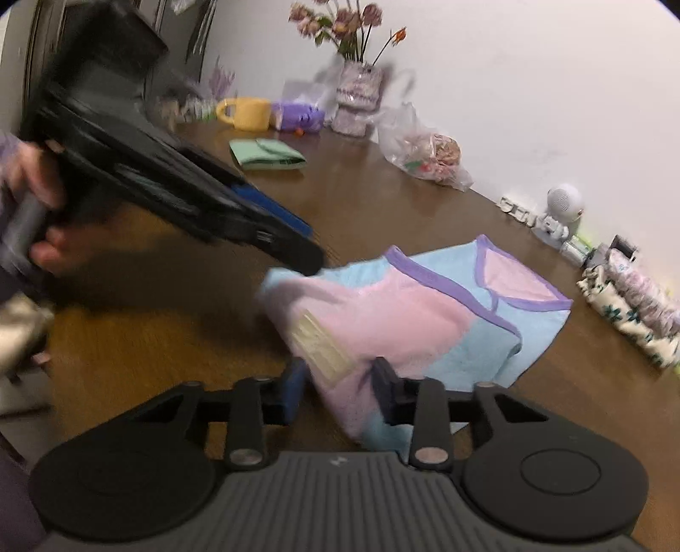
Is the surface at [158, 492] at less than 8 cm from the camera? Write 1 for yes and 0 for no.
1
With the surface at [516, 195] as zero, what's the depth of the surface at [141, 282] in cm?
-42.0 cm
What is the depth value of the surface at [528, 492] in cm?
4.0 cm
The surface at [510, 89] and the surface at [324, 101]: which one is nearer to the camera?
the surface at [510, 89]
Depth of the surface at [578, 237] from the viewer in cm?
51.0 cm
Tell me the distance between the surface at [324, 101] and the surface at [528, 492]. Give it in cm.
106.6 cm
